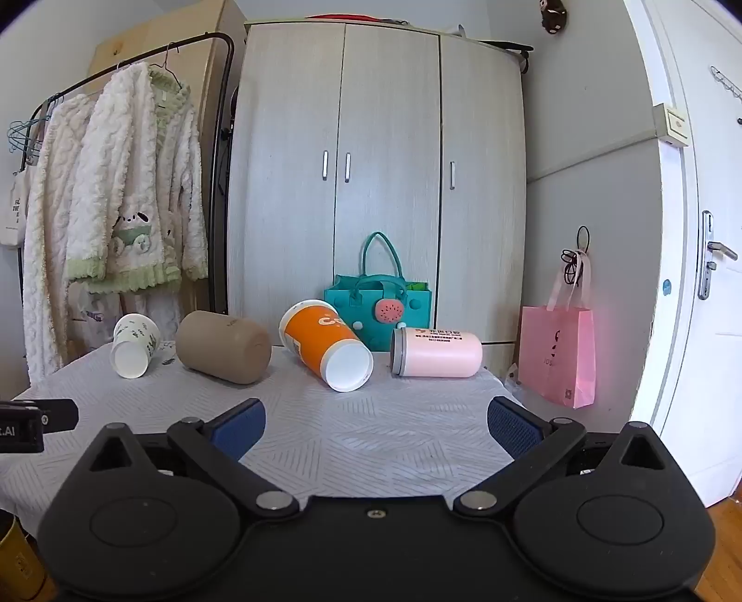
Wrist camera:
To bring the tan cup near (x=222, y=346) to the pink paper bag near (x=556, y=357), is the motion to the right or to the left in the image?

right

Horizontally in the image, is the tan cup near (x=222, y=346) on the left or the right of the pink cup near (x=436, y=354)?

left

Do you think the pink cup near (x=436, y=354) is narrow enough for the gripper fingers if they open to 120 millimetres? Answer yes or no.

Yes

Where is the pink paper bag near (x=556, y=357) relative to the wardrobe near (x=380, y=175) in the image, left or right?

right

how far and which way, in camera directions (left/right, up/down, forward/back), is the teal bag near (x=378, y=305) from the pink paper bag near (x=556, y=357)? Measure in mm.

left: 510, up: 147, forward: 51

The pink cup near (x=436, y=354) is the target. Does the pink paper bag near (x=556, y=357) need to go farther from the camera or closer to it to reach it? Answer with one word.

closer

